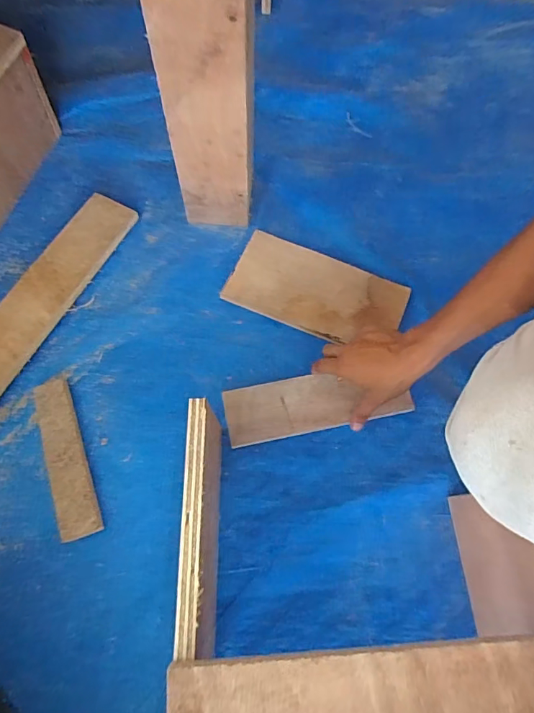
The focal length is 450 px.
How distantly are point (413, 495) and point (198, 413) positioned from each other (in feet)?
1.048

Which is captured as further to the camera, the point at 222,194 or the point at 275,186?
the point at 275,186

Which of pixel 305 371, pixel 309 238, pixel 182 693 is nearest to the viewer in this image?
pixel 182 693

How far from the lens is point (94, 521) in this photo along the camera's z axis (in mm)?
571

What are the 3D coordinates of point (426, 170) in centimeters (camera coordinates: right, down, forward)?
(28.2, -33.0, 79.6)

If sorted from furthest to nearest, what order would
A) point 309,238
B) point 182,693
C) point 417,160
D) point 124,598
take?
point 417,160 → point 309,238 → point 124,598 → point 182,693

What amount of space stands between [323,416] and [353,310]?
16.9 cm

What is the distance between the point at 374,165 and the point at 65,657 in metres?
0.853

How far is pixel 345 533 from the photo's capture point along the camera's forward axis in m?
0.578

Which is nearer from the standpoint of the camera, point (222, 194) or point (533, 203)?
point (222, 194)

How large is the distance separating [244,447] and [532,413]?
0.429 m

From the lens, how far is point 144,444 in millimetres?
618

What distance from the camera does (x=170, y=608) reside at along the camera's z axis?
558 mm

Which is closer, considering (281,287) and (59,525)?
(59,525)

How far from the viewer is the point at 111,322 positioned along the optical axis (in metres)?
0.680

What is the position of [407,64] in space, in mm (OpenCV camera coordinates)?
(284, -590, 908)

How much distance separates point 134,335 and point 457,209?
0.573 meters

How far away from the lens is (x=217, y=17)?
1.434 ft

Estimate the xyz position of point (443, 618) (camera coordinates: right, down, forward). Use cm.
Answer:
(21.7, 32.1, 55.1)

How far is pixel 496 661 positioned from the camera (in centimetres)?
37.2

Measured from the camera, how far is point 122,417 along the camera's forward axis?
2.058ft

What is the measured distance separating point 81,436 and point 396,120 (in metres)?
0.779

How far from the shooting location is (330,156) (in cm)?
79.4
